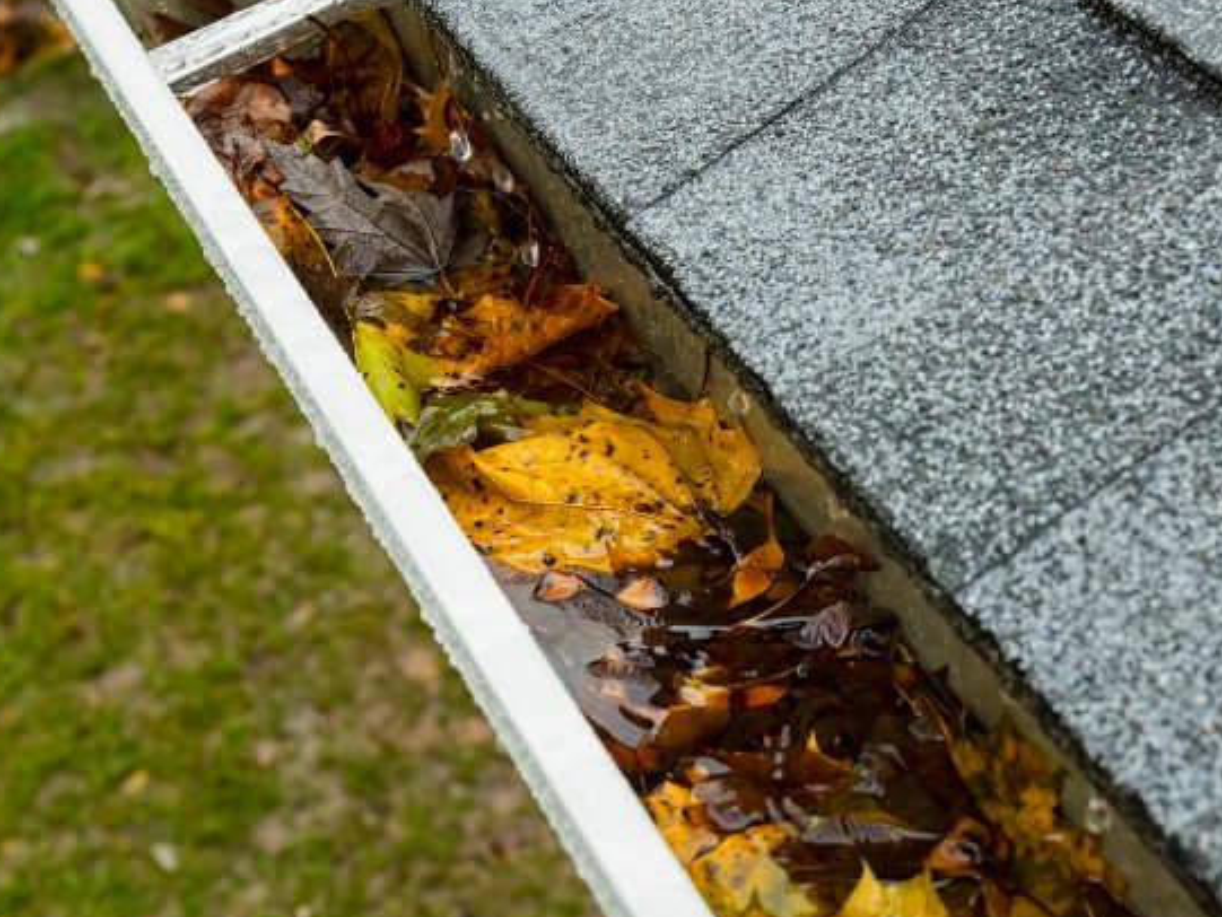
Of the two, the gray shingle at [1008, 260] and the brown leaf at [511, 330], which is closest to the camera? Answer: Pretty sure it's the gray shingle.
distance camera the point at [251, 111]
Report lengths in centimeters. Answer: Close to 111.1 cm.
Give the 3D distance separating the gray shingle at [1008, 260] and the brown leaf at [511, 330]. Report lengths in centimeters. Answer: The distance is about 26.1 cm.
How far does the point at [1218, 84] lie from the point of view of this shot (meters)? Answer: 0.820 m, roughly.
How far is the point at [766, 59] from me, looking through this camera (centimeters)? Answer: The point at [766, 59] sits about 88.1 cm away.
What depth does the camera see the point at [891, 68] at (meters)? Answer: It's 0.864 m away.
